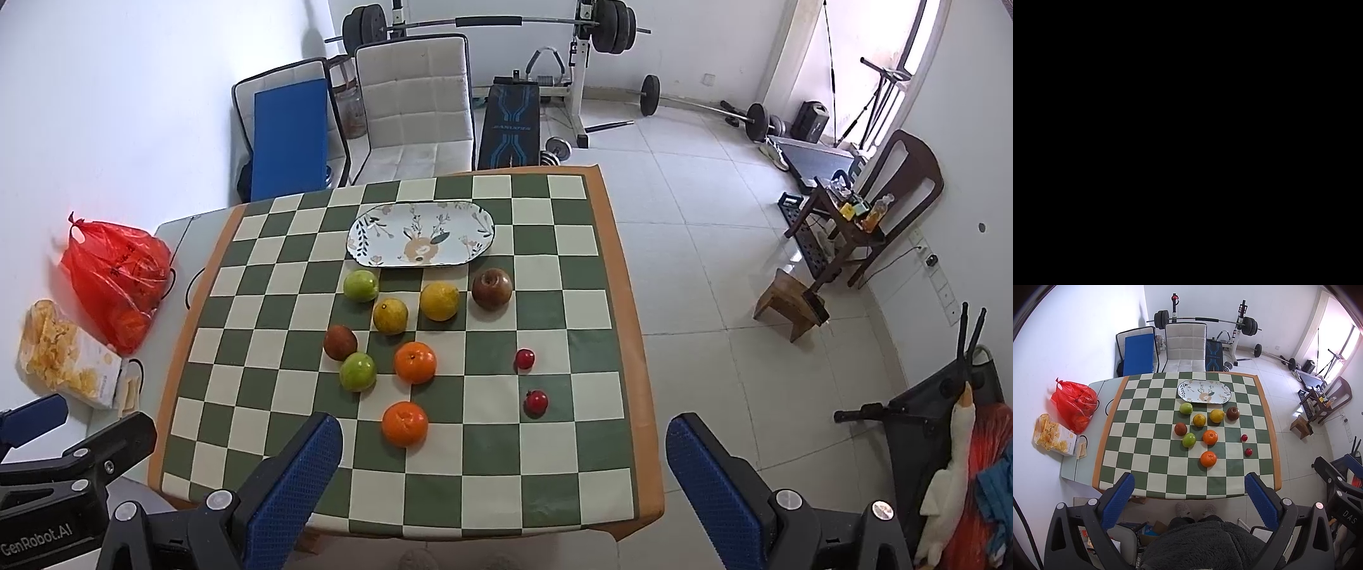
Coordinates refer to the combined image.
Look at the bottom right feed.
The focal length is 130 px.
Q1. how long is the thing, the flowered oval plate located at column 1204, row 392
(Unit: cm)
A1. Around 28.5cm

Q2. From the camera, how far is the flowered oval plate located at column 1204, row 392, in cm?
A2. Around 69.0cm

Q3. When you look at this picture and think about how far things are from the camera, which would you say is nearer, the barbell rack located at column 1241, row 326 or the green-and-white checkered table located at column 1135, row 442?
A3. The green-and-white checkered table

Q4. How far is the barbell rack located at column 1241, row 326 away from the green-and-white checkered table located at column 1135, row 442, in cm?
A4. Around 213.3cm

